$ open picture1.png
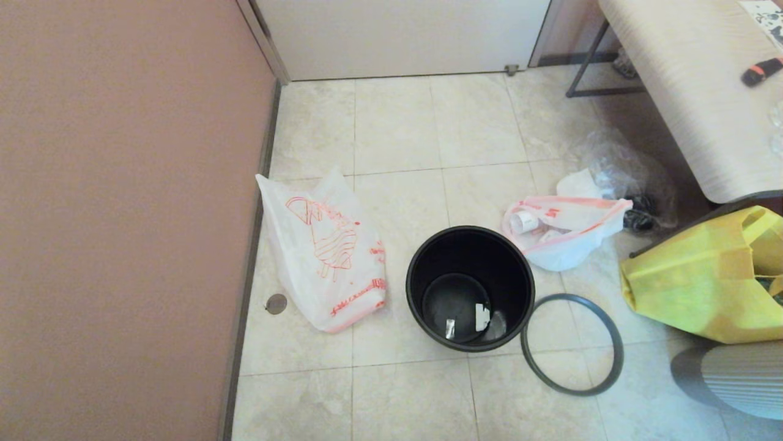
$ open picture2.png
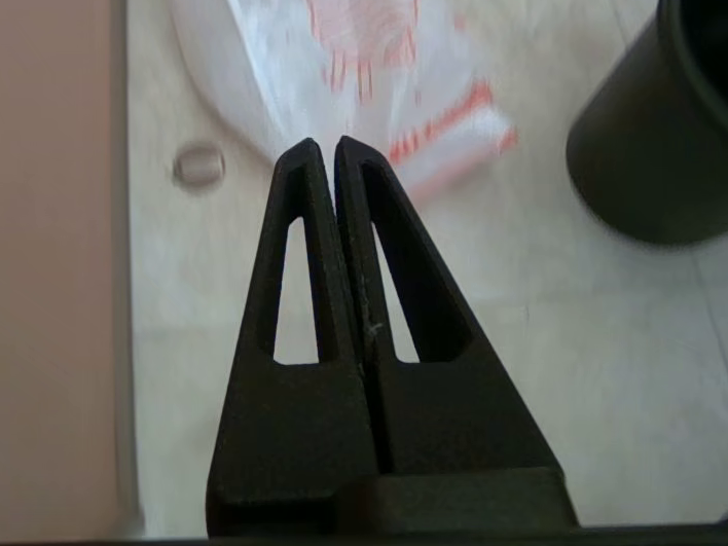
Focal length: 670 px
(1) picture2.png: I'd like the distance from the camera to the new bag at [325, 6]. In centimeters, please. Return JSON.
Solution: {"value_cm": 71.7}
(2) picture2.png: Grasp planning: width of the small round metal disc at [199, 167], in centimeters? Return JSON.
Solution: {"value_cm": 6.2}
